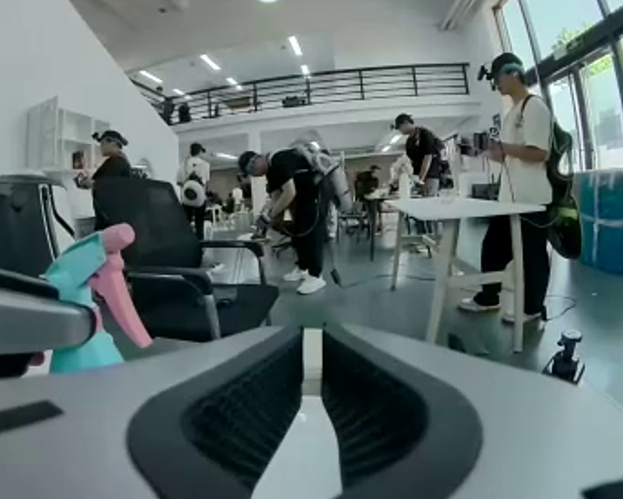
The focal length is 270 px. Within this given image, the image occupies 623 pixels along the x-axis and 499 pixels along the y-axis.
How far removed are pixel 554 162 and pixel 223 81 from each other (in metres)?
7.141

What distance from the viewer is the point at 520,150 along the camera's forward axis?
45.71 inches

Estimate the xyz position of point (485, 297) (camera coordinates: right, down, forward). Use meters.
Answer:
(1.133, 0.352, 1.658)

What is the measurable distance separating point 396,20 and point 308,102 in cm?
285.9

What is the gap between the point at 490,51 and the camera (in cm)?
383.7

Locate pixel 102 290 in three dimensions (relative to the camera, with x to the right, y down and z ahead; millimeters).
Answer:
(-143, 34, 167)

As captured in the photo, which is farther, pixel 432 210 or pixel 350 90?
pixel 350 90

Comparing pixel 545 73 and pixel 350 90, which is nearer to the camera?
pixel 545 73

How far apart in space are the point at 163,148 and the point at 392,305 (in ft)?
13.830

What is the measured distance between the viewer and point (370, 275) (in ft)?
8.697

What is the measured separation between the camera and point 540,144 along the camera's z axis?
109.6cm

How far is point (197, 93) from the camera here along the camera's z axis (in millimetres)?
5972

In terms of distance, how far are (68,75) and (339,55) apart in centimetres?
540.8

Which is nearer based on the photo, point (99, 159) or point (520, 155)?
point (520, 155)

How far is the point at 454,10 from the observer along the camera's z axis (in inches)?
157.05

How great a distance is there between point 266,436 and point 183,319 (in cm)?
98.4

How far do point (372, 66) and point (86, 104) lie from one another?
564.0 centimetres

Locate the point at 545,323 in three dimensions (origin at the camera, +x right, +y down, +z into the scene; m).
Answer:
(1.388, 0.502, 1.376)

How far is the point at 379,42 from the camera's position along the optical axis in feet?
16.627

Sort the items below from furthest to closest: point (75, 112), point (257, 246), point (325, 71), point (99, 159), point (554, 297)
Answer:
1. point (325, 71)
2. point (99, 159)
3. point (75, 112)
4. point (554, 297)
5. point (257, 246)

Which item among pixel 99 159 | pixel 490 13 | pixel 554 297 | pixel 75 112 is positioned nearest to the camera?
pixel 554 297

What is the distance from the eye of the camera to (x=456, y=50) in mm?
4827

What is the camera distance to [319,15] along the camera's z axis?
4811mm
